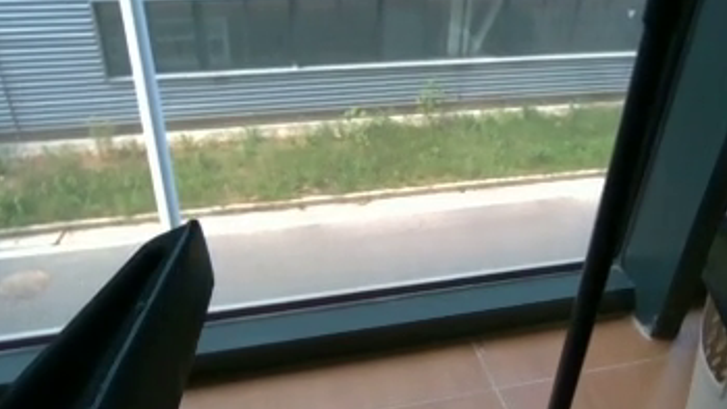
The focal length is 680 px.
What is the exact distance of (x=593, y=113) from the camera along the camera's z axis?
1.382 m

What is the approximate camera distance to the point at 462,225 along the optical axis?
1.430 meters

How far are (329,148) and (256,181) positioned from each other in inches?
6.02

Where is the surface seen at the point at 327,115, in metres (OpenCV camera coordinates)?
(-0.064, -0.162, 1.285)

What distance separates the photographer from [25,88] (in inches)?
44.25

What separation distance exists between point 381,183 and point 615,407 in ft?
2.064

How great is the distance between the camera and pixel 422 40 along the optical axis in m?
1.236

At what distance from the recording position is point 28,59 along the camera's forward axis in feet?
3.601

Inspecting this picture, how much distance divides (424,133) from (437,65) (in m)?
0.146

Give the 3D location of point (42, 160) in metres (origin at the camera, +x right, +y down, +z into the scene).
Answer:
(-0.544, -0.071, 1.210)

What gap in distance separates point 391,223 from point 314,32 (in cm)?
42.2

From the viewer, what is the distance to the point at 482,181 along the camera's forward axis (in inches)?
56.45

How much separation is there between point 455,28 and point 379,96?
0.604ft

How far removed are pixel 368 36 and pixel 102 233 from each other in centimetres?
60.6

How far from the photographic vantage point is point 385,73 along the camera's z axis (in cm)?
125.9

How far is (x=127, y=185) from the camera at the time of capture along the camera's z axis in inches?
49.96

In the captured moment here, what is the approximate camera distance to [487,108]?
4.409 feet

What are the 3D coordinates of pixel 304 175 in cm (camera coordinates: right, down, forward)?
(-11.2, -5.4, 134.1)
